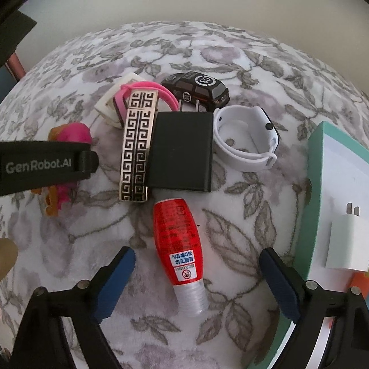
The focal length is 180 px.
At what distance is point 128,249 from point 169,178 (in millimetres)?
51

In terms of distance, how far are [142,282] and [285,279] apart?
9.2 cm

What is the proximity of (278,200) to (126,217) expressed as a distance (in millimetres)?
116

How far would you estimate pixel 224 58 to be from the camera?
0.19 meters

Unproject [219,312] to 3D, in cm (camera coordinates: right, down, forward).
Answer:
(2.3, 8.7, 9.4)

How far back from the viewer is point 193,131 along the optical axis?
10.3cm

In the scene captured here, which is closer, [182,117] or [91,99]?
[182,117]

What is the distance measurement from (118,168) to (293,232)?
5.91 inches

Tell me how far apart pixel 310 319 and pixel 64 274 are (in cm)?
16.9

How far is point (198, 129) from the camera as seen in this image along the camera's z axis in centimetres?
10.2

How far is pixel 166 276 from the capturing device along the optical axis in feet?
0.35

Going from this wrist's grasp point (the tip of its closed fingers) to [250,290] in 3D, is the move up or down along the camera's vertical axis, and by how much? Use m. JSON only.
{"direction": "down", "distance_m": 0.025}

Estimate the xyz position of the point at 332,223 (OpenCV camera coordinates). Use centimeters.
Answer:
(12.3, 3.0, 10.4)

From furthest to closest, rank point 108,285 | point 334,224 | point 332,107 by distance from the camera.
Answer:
point 332,107
point 334,224
point 108,285

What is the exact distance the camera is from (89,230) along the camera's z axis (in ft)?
0.40

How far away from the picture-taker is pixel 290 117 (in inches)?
5.99

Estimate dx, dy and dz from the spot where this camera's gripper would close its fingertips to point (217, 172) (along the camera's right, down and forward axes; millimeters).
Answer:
(16, -57, 7)

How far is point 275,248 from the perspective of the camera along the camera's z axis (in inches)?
4.26

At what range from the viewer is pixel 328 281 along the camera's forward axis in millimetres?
89

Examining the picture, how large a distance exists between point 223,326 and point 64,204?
0.538 ft

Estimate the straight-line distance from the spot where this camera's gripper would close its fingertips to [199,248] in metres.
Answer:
0.03

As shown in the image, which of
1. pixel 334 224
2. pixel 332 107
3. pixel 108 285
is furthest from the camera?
pixel 332 107

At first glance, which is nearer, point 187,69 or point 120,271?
point 120,271

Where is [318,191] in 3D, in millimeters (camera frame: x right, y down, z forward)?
(92, 2, 95)

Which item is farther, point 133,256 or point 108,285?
point 133,256

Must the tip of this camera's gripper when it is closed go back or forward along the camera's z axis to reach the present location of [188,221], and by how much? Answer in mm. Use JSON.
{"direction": "back", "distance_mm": 21}

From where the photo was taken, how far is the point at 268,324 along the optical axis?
8.6 centimetres
